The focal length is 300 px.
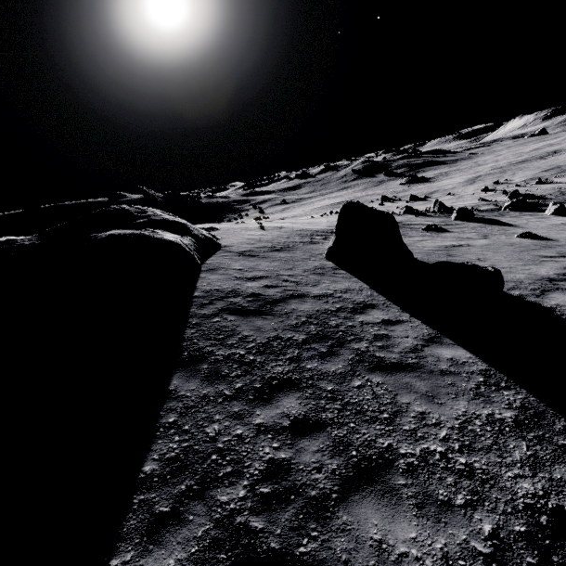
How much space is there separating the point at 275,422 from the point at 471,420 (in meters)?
3.29

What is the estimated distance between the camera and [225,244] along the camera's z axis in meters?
16.4

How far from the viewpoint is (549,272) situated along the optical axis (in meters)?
11.3

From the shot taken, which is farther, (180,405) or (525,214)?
(525,214)

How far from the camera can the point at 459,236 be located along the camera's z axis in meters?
19.0

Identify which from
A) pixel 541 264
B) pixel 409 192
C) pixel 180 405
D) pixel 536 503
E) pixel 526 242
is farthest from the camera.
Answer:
pixel 409 192

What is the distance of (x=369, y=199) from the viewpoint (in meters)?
72.4

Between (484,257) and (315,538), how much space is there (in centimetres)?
1407

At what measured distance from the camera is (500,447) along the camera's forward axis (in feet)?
14.7

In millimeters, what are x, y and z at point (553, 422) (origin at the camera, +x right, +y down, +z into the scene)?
(4393, 2269, 4833)

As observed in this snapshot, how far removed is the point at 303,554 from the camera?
3461 millimetres

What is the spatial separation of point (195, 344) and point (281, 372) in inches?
92.1

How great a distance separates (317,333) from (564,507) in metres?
4.89

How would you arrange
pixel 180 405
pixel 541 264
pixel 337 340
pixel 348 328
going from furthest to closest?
pixel 541 264, pixel 348 328, pixel 337 340, pixel 180 405

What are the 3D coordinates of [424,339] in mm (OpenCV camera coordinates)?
(3422, 1358, 7187)

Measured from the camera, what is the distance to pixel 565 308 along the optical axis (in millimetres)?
8367

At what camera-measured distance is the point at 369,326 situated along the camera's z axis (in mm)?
7821

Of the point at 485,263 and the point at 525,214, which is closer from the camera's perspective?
the point at 485,263

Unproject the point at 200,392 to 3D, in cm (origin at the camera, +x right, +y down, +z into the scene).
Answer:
(-160, 213, 581)

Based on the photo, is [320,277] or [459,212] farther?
[459,212]

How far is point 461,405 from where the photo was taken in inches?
208

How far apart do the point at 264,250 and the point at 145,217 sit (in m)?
6.61

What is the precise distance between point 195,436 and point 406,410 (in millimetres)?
3649
